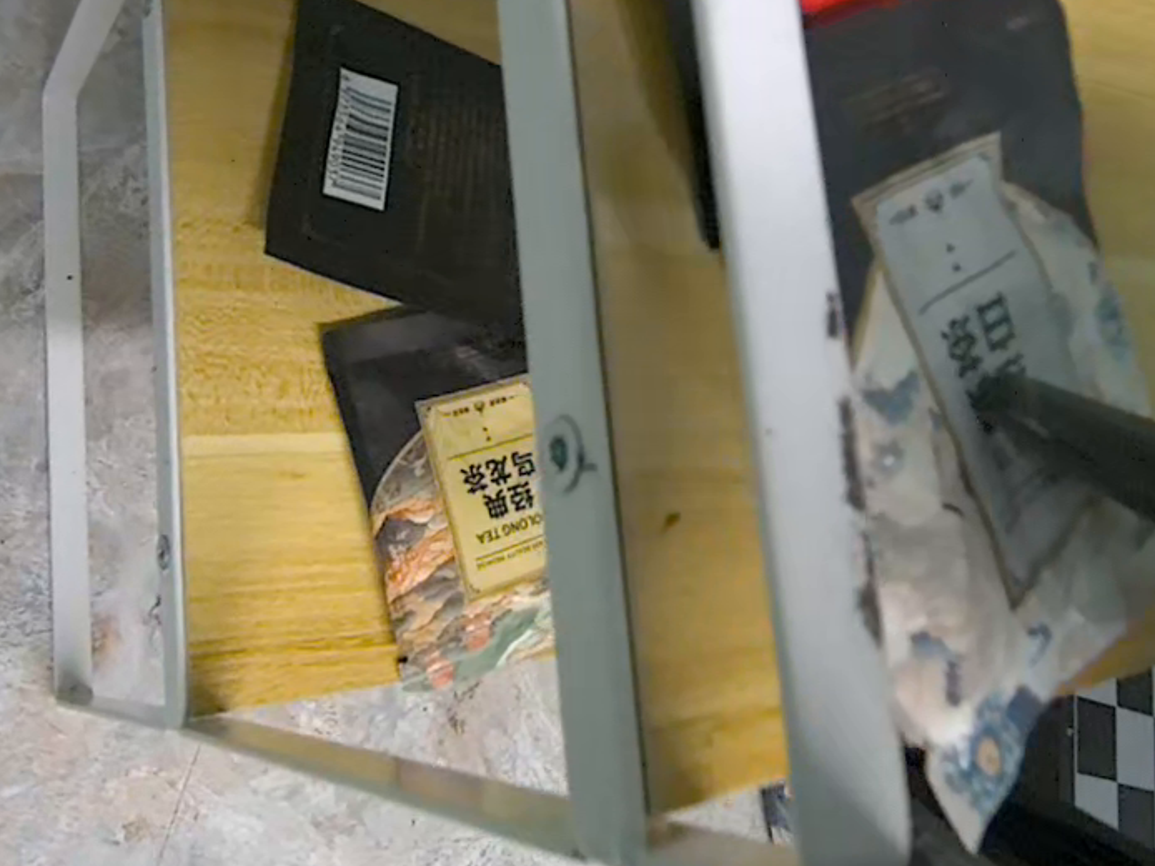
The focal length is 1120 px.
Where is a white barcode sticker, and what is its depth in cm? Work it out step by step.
Location: (363, 95)
Edge pixels: (353, 202), (370, 77)
Size in pixels = √((370 - 353)² + (202 - 77)²) = 126 px
Physical size ≈ 3.3 cm
Distance from the camera = focal length · physical size / size in pixels = 1120 · 3.3 / 126 = 29.3 cm
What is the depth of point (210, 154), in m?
0.275
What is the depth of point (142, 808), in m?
0.386
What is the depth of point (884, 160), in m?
0.150
